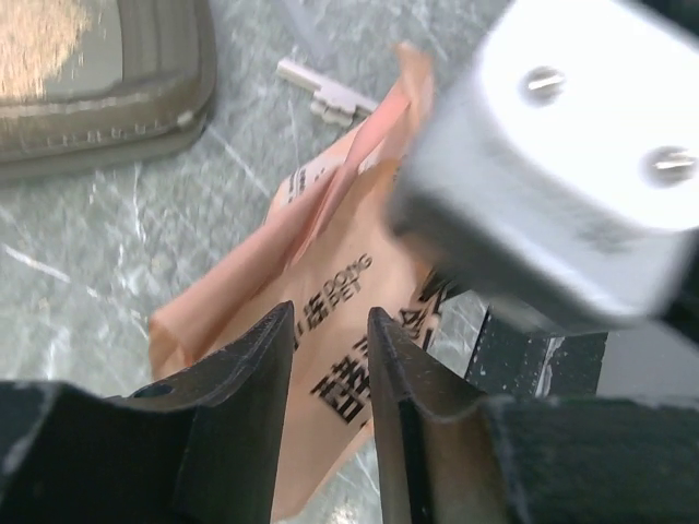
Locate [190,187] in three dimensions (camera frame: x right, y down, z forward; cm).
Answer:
(-14.4, -7.1, 38.9)

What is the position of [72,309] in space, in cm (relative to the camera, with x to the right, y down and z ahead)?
(-22.0, 3.6, 33.8)

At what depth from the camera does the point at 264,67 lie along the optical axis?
448 millimetres

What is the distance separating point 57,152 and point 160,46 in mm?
117

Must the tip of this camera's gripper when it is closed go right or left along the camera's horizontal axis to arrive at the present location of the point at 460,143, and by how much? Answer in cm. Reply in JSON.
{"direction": "right", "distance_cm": 2.2}

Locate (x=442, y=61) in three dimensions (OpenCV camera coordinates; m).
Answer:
(0.110, -0.235, 0.492)

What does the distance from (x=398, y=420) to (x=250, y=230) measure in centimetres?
33.6

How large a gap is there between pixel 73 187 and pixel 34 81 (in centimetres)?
11.6

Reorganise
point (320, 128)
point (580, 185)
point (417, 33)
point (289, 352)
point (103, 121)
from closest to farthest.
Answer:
point (580, 185) → point (289, 352) → point (103, 121) → point (320, 128) → point (417, 33)

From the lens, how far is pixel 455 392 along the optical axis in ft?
0.251

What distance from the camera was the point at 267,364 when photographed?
4.12 inches

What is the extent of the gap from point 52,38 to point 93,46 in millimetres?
35

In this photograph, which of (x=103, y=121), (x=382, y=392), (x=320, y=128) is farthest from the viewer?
(x=320, y=128)

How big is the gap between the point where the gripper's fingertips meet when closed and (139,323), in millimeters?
254

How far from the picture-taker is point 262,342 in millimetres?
106

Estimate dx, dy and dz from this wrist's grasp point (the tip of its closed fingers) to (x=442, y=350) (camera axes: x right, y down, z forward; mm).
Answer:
(89, 58, 227)

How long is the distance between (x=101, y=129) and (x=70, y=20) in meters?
0.198

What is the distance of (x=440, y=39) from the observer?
1.652 ft

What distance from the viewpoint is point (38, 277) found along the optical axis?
342 millimetres

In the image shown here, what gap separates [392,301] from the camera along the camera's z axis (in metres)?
0.199

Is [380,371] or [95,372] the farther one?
[95,372]

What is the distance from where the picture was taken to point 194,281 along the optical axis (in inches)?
14.23

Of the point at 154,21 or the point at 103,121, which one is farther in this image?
the point at 154,21

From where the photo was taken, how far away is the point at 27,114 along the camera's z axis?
295 mm

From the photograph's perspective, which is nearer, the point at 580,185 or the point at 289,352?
the point at 580,185

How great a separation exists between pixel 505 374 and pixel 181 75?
36.8cm

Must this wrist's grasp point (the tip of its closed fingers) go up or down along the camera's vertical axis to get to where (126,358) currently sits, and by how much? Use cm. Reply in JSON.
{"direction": "down", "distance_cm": 5.6}
